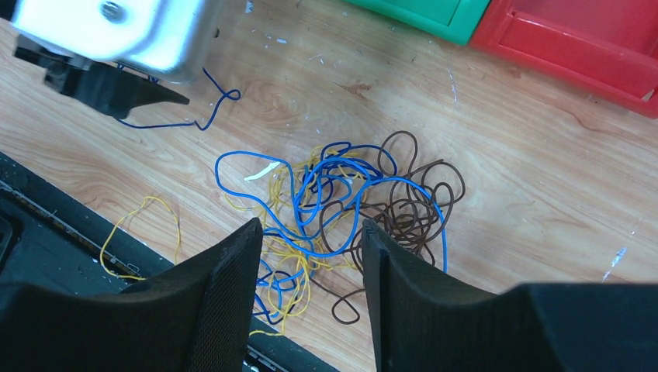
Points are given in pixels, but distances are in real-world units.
Please determine how far apart point x=514, y=87 and point x=276, y=25 are. A rough figure will do. 7 inches.
Which is closest to the camera between point x=448, y=82 and point x=34, y=294? Point x=34, y=294.
closer one? point x=82, y=81 / point x=642, y=139 Point x=82, y=81.
Does point x=23, y=97 sit beyond the 30 inches mark from the camera? Return a boolean. False
